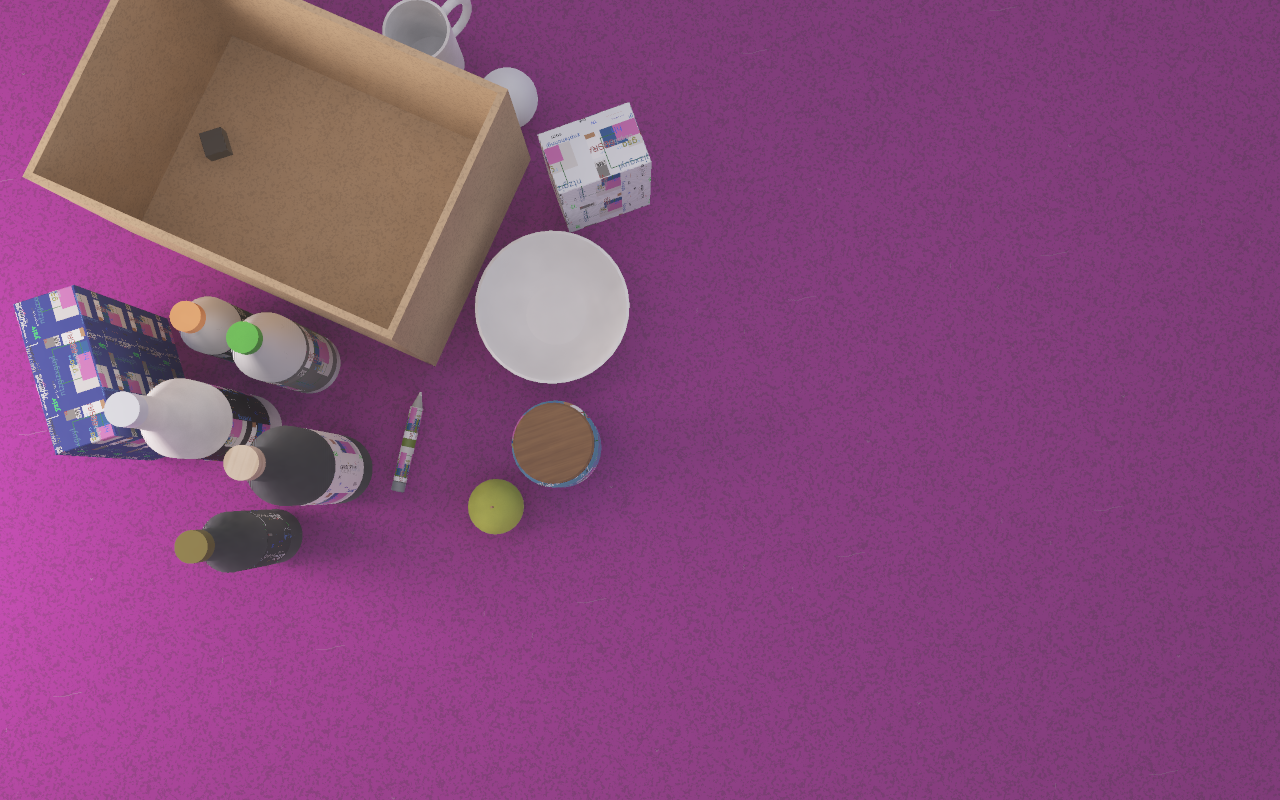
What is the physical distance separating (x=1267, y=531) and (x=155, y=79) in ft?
4.263

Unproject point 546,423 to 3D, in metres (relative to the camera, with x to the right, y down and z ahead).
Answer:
(-0.094, 0.024, 1.110)

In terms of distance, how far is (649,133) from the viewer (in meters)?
1.256

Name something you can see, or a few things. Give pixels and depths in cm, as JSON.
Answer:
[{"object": "marker", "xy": [408, 445], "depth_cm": 121.2}, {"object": "jar", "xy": [556, 444], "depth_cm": 110.8}]

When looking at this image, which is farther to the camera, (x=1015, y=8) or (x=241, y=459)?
(x=1015, y=8)

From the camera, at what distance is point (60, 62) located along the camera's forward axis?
1262 millimetres

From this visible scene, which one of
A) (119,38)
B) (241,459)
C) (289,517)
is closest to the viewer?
(241,459)

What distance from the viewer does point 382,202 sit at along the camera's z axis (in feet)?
4.089

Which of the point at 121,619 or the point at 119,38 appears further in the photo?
the point at 121,619

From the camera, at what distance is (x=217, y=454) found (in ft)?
3.574

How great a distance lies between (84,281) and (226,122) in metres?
0.240

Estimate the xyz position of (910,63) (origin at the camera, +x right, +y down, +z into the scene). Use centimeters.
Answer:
(31.1, -38.7, 126.3)

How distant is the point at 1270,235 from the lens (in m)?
1.247

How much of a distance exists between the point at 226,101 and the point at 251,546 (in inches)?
20.73

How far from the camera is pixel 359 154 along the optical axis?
1.251 metres

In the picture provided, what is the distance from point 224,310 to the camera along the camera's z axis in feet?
3.624

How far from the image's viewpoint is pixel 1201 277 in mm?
1243

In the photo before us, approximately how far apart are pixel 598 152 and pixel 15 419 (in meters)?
0.723
